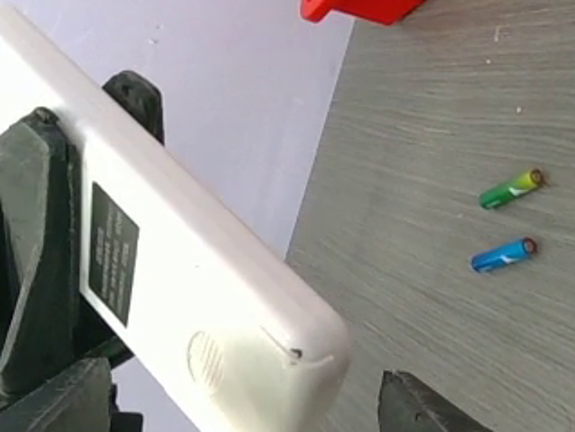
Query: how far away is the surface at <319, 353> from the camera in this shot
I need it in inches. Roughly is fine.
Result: 5 inches or so.
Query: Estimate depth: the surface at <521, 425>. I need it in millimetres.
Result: Somewhere near 359 millimetres.
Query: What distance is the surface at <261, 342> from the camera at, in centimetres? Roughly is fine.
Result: Its depth is about 13 centimetres.
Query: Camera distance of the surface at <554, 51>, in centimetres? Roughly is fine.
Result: It's roughly 41 centimetres from the lens.
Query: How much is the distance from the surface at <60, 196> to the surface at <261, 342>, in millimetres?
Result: 59 millimetres or so.
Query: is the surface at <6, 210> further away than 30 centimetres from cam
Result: No
